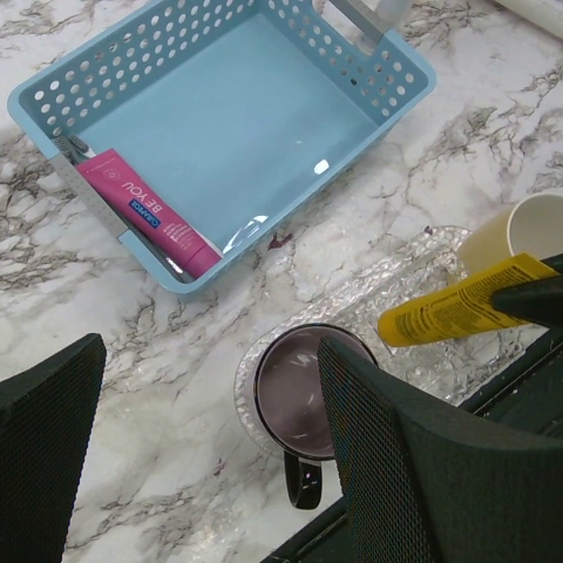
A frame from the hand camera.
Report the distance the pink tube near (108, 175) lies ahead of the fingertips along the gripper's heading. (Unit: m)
0.245 m

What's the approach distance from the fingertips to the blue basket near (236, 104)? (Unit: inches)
13.7 in

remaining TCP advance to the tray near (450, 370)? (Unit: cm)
12.4 cm

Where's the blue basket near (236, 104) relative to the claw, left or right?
Right

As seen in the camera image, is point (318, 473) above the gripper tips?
Nope

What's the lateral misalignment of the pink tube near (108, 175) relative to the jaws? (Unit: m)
Left by 0.098 m

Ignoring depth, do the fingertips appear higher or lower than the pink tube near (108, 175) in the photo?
Lower

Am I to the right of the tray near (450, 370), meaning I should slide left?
Nope

